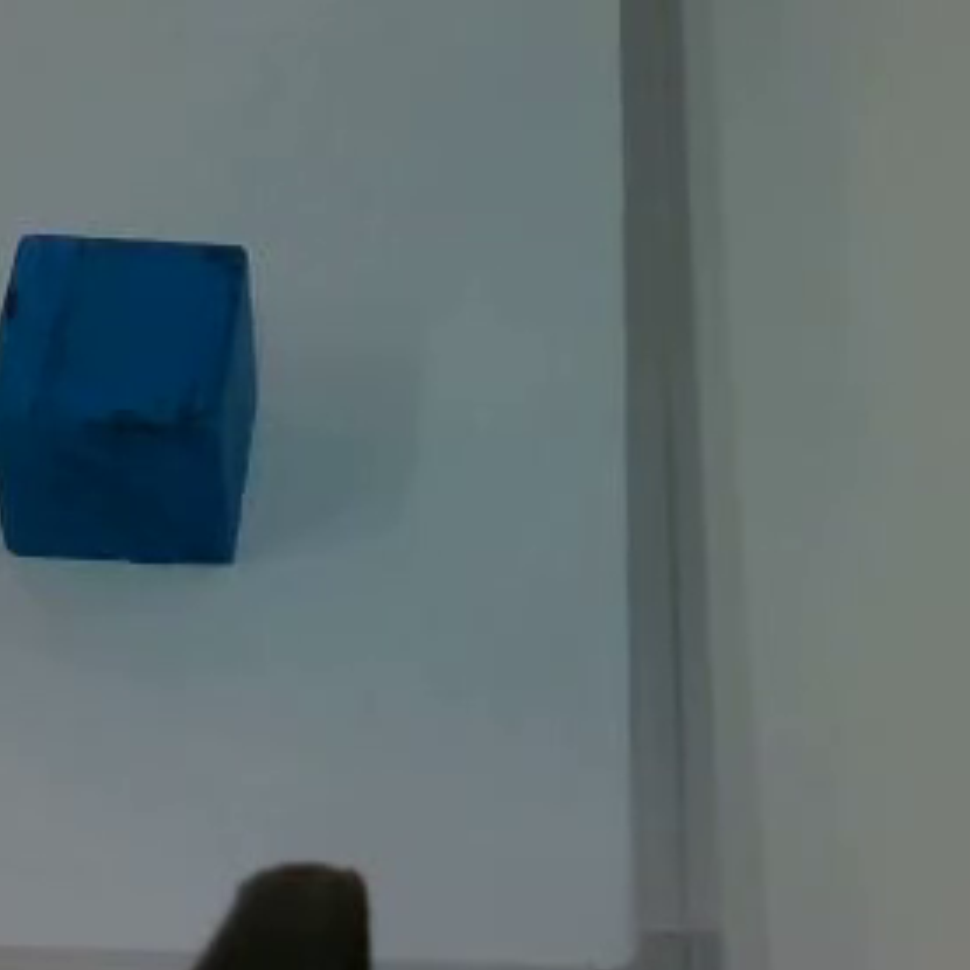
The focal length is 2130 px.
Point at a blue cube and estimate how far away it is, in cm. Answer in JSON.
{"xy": [120, 400], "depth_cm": 42.5}
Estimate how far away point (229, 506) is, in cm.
45.3
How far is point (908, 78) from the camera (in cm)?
57.2
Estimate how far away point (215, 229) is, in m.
0.528
